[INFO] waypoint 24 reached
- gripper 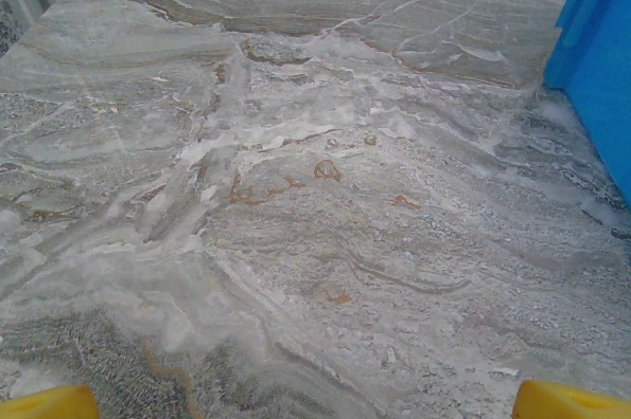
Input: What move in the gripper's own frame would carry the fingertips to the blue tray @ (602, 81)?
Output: right: 15.3 centimeters / up: 5.9 centimeters / forward: 16.0 centimeters
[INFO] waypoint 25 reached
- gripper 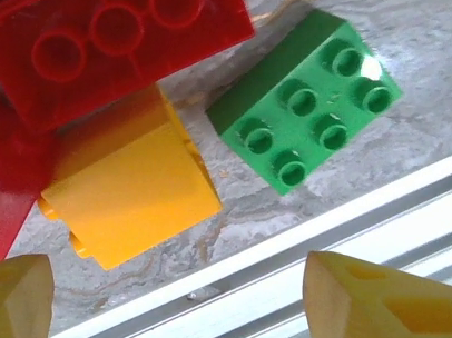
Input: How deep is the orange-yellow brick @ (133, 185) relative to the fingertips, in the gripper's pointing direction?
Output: roughly 2.8 centimeters
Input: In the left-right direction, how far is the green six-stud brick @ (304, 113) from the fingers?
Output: right: 3.7 centimeters
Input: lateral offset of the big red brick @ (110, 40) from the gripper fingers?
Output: left: 1.6 centimeters
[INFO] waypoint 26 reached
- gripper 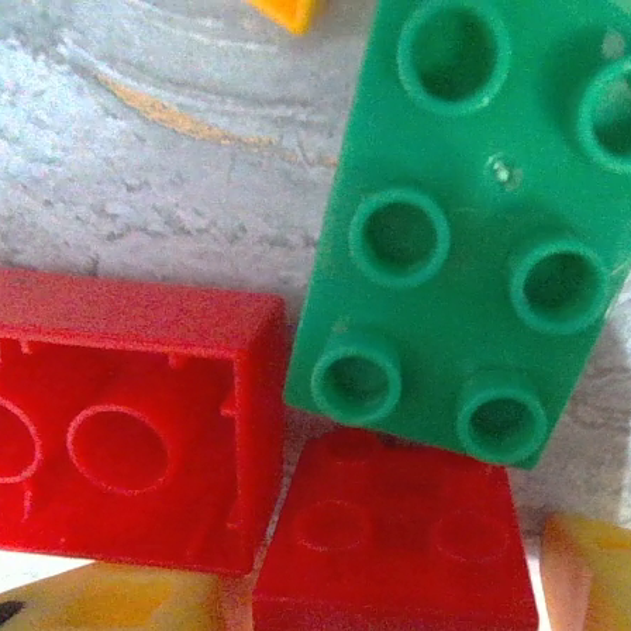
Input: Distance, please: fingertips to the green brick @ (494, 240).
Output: roughly 6.0 centimeters
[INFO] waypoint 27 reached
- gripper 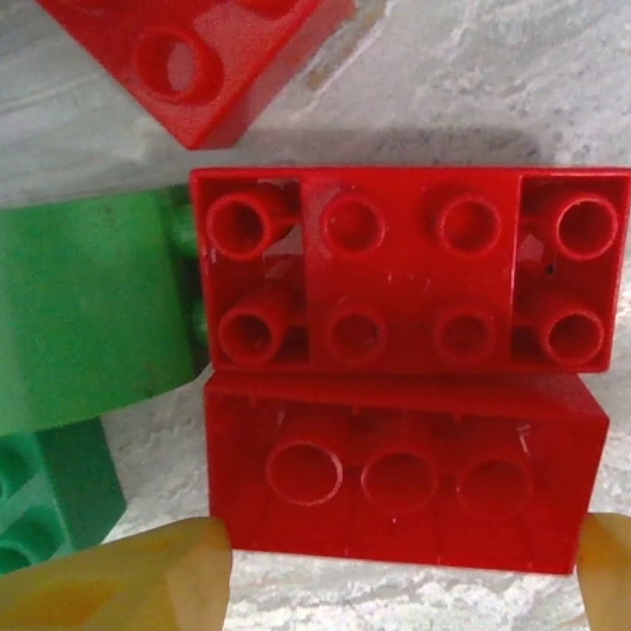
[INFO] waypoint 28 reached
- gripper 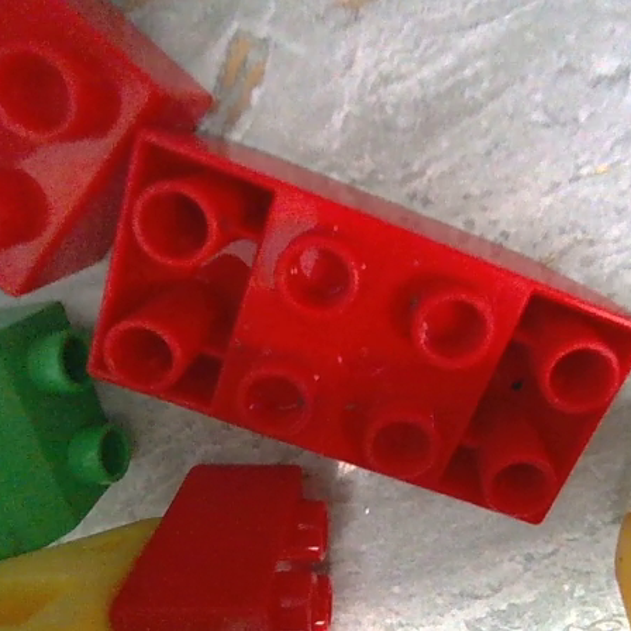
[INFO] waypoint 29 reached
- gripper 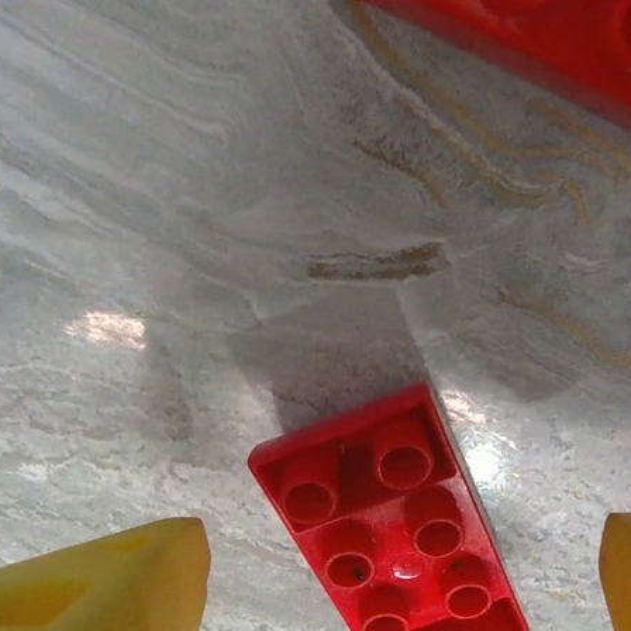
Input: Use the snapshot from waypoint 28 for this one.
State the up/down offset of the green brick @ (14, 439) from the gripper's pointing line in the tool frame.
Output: up: 2.7 centimeters
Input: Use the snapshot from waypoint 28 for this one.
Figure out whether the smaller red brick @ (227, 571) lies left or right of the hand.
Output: left
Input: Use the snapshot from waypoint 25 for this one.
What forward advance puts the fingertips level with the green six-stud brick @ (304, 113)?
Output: roughly 4.5 centimeters
